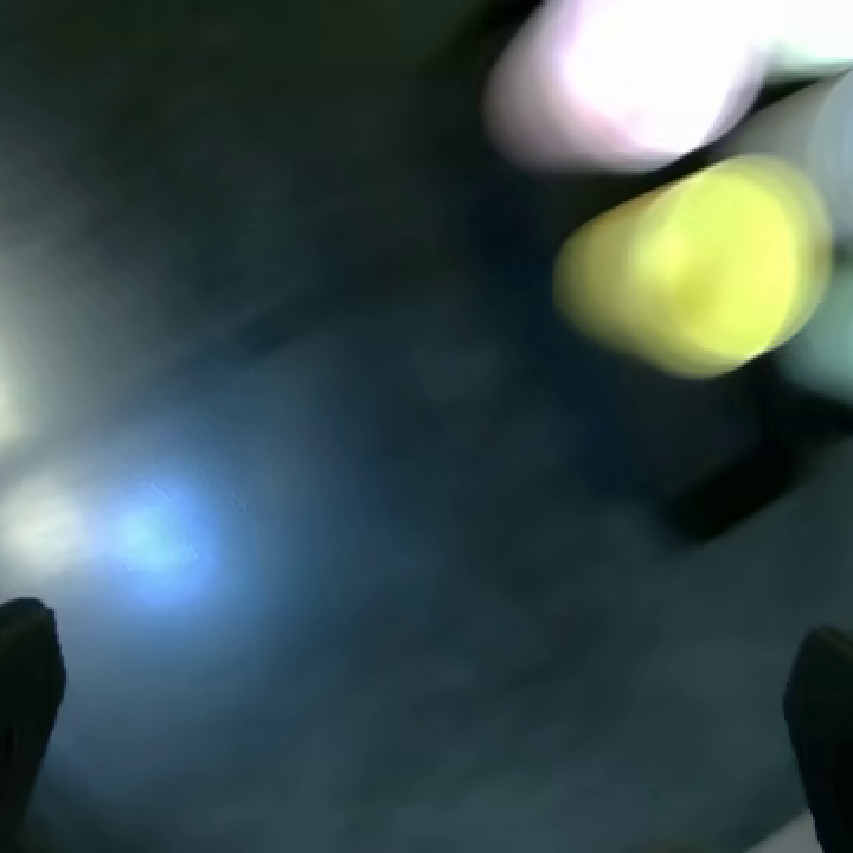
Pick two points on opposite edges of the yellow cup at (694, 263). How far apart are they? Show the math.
Actual size ≈ 7.3 cm
Opposite edges: (662, 188), (738, 365)
Apparent size = sqrt((738 - 662)^2 + (365 - 188)^2) = 193 px
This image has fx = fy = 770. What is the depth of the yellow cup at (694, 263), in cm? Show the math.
Distance = focal length * actual size / apparent size = 770 * 7.3 / 193 = 29.1 cm
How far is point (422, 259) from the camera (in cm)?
34.4
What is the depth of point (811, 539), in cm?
42.4
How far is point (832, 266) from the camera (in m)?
0.328
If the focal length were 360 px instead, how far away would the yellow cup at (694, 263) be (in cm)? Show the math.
Distance = focal length * actual size / apparent size = 360 * 7.3 / 193 = 13.6 cm
